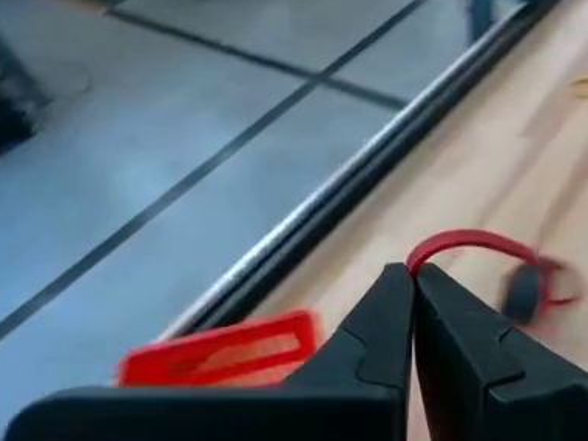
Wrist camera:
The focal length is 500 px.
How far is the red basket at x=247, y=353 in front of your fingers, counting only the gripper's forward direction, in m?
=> 0.139 m
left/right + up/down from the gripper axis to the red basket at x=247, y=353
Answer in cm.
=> left: 7.9 cm / down: 12.2 cm
